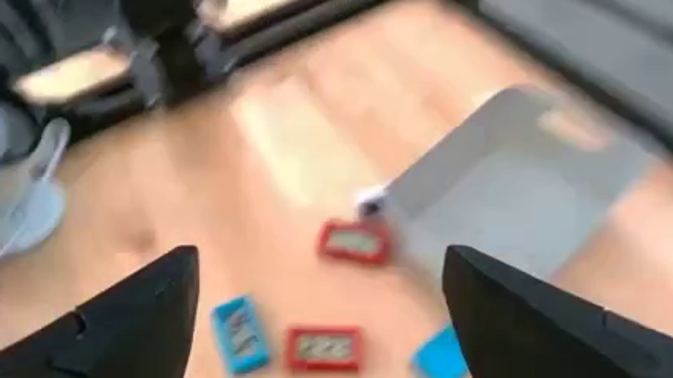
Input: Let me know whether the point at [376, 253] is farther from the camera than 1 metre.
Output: no
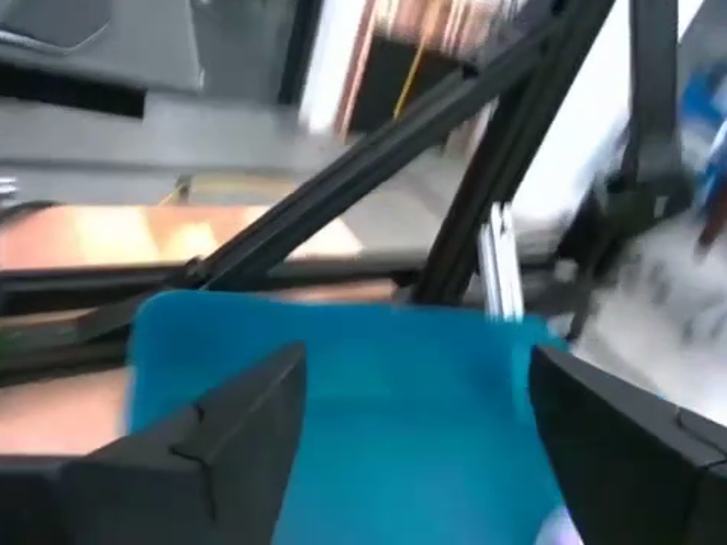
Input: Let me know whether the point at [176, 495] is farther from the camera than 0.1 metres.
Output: no
